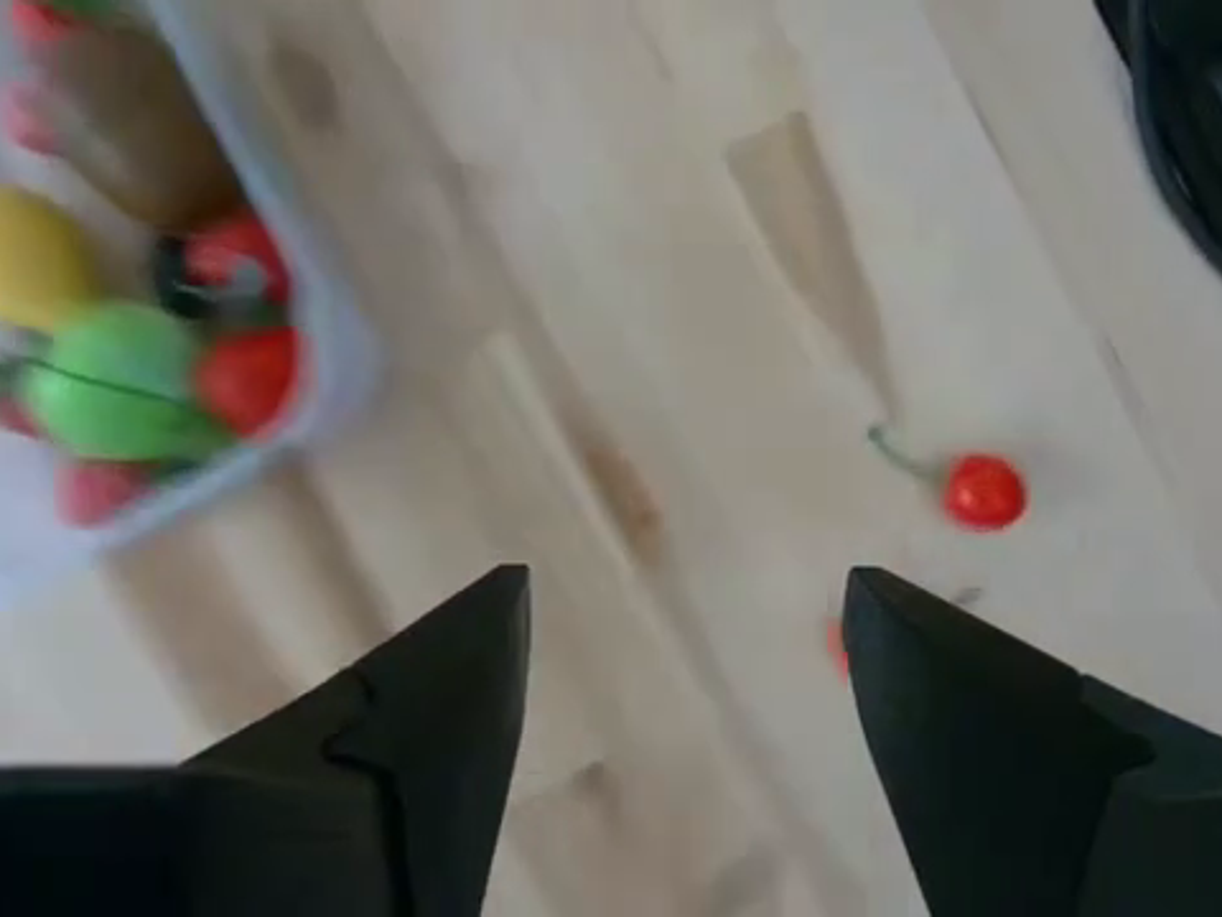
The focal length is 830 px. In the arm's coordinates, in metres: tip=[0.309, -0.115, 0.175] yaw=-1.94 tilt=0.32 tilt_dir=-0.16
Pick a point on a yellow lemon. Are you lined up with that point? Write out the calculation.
Yellow lemon: at (16, 263)
Going straight down, the gripper lands at: (696, 501)
Error right in the picture ≈ -0.212 m
Error up in the picture ≈ 0.078 m
Picture right, in the arm's axes = (cos(yaw), sin(yaw)) = (cos(-1.94), sin(-1.94)) = (-0.361, -0.933)
Picture up, in the arm's axes = (-sin(yaw), cos(yaw)) = (0.933, -0.361)
Move = error right * picture right + error up * picture up = -0.212 * (-0.361, -0.933) + 0.078 * (0.933, -0.361) = (0.149, 0.170) m
New position = tip + move = (0.309, -0.115) + (0.149, 0.170) = (0.458, 0.055) m
Length of the move = sqrt(0.149^2 + 0.170^2) = 0.226 m
Lined up (within 0.02 m)? 0.226 >= 0.02, so no
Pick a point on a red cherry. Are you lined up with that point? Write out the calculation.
Red cherry: at (983, 497)
Going straight down, the gripper lands at: (696, 501)
Error right in the picture ≈ 0.095 m
Error up in the picture ≈ 0.002 m
Picture right, in the arm's axes = (cos(yaw), sin(yaw)) = (cos(-1.94), sin(-1.94)) = (-0.361, -0.933)
Picture up, in the arm's axes = (-sin(yaw), cos(yaw)) = (0.933, -0.361)
Move = error right * picture right + error up * picture up = 0.095 * (-0.361, -0.933) + 0.002 * (0.933, -0.361) = (-0.032, -0.089) m
New position = tip + move = (0.309, -0.115) + (-0.032, -0.089) = (0.277, -0.204) m
Length of the move = sqrt((-0.032)^2 + (-0.089)^2) = 0.095 m
Lined up (within 0.02 m)? 0.095 >= 0.02, so no
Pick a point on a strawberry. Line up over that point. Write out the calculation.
Strawberry: at (230, 245)
Going straight down, the gripper lands at: (696, 501)
Error right in the picture ≈ -0.144 m
Error up in the picture ≈ 0.083 m
Picture right, in the arm's axes = (cos(yaw), sin(yaw)) = (cos(-1.94), sin(-1.94)) = (-0.361, -0.933)
Picture up, in the arm's axes = (-sin(yaw), cos(yaw)) = (0.933, -0.361)
Move = error right * picture right + error up * picture up = -0.144 * (-0.361, -0.933) + 0.083 * (0.933, -0.361) = (0.129, 0.104) m
New position = tip + move = (0.309, -0.115) + (0.129, 0.104) = (0.438, -0.011) m
Length of the move = sqrt(0.129^2 + 0.104^2) = 0.166 m
Lined up to begin with (within 0.02 m)? 0.166 >= 0.02, so no
